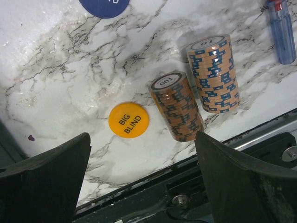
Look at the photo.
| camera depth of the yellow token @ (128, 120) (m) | 0.22 |
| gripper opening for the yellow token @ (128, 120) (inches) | 2 |
